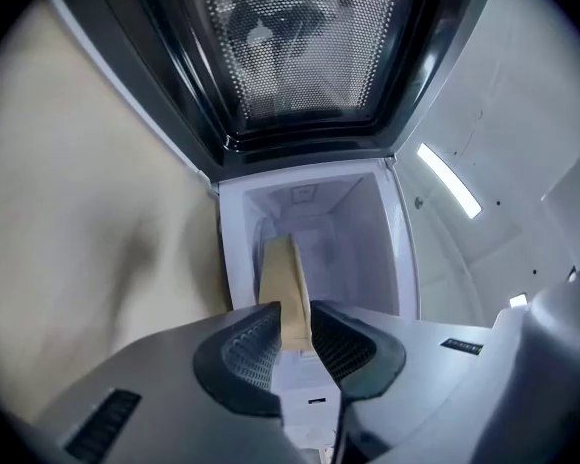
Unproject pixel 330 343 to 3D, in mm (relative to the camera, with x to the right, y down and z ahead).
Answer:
(24, 67, 77)

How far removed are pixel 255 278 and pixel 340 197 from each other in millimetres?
224

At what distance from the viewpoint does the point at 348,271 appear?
1.224 feet

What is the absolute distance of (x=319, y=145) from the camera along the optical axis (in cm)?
14.0

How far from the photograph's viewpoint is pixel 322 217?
429 millimetres

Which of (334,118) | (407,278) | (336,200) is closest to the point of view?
(334,118)

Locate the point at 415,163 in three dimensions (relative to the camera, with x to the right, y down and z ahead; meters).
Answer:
(2.435, -1.327, 2.255)

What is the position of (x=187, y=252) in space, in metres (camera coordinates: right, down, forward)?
(-0.101, 0.020, 0.132)

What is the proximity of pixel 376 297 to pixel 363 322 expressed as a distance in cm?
19.7

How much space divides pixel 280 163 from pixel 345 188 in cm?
13.1

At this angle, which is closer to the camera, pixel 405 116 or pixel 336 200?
pixel 405 116

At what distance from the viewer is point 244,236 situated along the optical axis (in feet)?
0.57

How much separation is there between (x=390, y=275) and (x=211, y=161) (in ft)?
0.83

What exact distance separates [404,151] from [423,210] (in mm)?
1288

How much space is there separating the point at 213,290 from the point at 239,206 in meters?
0.11

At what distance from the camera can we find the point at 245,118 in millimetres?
110

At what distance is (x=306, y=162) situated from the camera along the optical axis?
0.528 ft

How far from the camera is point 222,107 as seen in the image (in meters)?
0.09

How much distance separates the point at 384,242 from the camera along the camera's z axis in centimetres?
18.1

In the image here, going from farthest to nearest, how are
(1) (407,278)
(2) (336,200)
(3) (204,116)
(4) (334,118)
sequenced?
(2) (336,200)
(1) (407,278)
(4) (334,118)
(3) (204,116)

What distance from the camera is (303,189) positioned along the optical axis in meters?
0.29

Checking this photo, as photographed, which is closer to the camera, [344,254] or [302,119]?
[302,119]

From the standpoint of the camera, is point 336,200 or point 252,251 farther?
point 336,200
